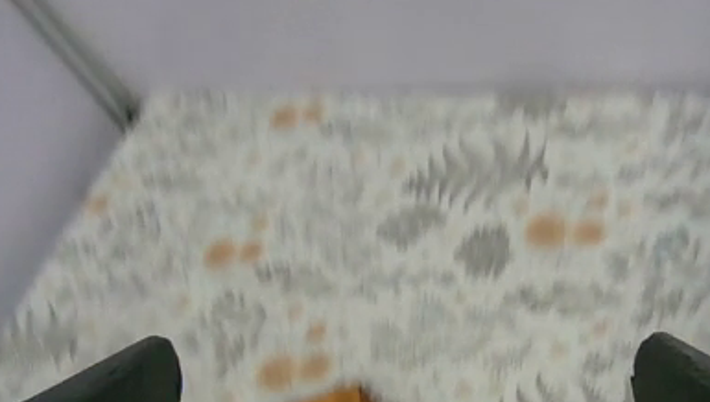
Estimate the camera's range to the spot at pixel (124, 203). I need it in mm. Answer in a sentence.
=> The spot at pixel (124, 203) sits 999 mm from the camera.
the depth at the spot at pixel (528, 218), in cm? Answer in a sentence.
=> Along the camera's viewing axis, the spot at pixel (528, 218) is 75.7 cm out.
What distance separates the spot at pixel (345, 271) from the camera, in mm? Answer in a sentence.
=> The range from the camera to the spot at pixel (345, 271) is 800 mm.
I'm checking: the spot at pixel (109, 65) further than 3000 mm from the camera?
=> No.
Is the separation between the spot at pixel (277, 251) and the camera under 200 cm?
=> Yes.
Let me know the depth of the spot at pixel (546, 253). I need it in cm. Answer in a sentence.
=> In this image, the depth of the spot at pixel (546, 253) is roughly 72.4 cm.
